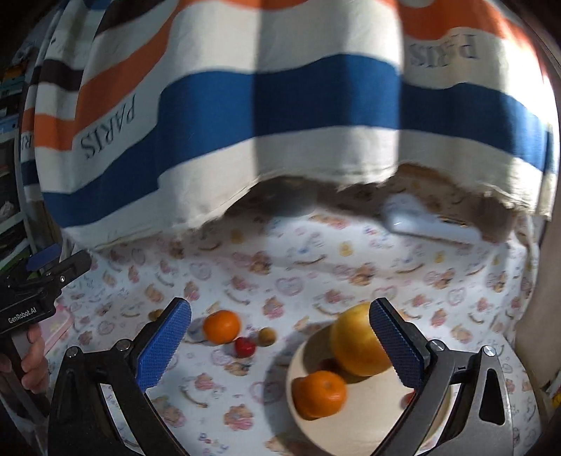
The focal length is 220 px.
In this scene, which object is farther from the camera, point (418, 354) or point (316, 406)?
point (316, 406)

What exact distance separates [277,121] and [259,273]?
18.7cm

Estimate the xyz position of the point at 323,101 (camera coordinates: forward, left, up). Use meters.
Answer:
(0.146, -0.034, 0.109)

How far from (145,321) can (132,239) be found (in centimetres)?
13.2

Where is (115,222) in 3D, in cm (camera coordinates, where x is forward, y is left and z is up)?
(22.2, 21.8, 1.8)

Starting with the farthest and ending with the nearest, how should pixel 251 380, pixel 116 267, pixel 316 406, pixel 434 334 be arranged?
pixel 116 267, pixel 434 334, pixel 251 380, pixel 316 406

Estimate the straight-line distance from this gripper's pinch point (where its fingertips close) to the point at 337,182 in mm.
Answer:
99

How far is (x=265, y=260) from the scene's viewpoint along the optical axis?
0.883 feet

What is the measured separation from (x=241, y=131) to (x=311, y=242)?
144 mm

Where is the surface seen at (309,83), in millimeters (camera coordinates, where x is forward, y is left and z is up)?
(148, -24, 130)

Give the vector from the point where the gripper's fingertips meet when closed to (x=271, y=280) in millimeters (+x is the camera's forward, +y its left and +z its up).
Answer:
(153, 14, -21)

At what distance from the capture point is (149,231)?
21.2 cm

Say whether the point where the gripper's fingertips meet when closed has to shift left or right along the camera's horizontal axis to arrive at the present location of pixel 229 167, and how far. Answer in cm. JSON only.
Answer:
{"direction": "left", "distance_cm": 4.0}

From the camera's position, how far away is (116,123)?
0.613ft

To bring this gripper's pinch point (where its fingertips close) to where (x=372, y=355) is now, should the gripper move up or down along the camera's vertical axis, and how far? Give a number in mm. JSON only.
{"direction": "down", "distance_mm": 73}

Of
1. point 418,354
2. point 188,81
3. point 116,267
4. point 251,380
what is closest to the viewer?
point 418,354

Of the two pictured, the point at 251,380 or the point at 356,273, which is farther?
the point at 356,273

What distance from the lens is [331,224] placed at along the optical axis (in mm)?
243

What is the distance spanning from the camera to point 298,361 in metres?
0.206

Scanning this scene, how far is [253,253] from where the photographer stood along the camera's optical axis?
26.7cm

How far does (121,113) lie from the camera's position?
181 millimetres

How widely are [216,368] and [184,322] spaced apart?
0.529 ft

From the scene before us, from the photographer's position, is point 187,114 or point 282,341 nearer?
point 187,114

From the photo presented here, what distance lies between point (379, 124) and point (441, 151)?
138 millimetres

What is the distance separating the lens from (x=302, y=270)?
267 mm

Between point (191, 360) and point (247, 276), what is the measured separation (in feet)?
0.447

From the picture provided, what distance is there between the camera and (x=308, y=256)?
25.4cm
